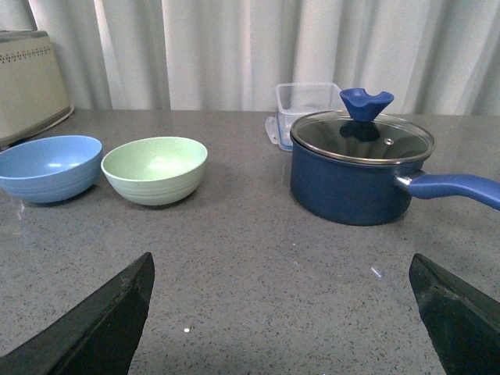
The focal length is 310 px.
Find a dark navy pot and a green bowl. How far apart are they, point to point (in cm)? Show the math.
Dark navy pot: at (359, 167), depth ~ 32.1 cm
Green bowl: at (155, 168), depth ~ 46.1 cm
Offset in the image plane ~ 25.3 cm
Depth offset = 46.1 - 32.1 = 14.0 cm
Distance = sqrt(offset in the image plane**2 + depth offset**2) = sqrt(25.3**2 + 14.0**2) = 28.9 cm
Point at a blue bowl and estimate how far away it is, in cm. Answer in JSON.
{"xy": [48, 167], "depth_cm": 45.4}
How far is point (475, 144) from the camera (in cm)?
59.0
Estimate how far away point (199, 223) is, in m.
0.372
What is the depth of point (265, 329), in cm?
25.1
